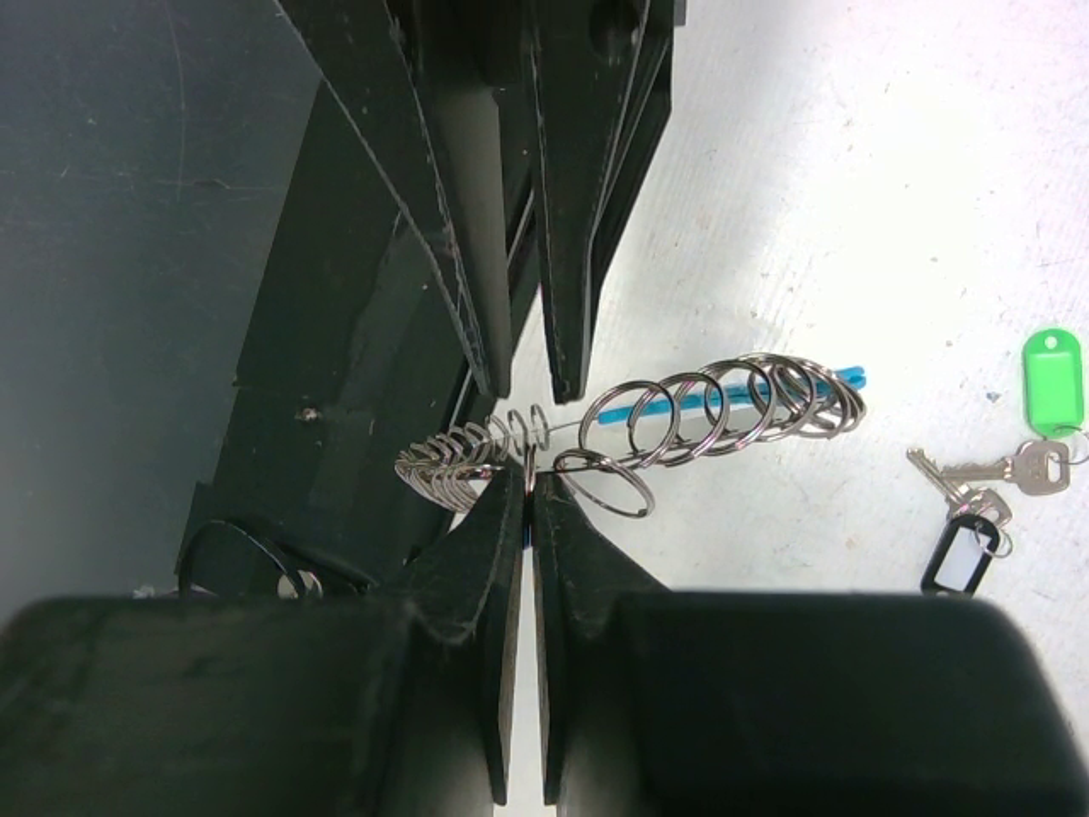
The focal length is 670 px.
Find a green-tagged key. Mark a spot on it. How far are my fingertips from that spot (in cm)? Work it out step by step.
Where the fingertips would meet: pixel (527, 490), depth ≈ 14.9 cm
Green-tagged key: pixel (1052, 349), depth ≈ 29.7 cm
Ahead = object depth − fingertip depth = 29.7 − 14.9 = 14.8 cm
Right of the fingertips ≈ 23.3 cm
Down from the fingertips ≈ -4.4 cm
Straight-line distance = √(ahead² + right² + down²) = √(14.8² + 23.3² + (-4.4)²) = 28.0 cm
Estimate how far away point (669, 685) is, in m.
0.032
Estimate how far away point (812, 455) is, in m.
0.327
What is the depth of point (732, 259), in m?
0.329
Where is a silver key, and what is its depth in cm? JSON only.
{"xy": [1026, 468], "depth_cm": 30.4}
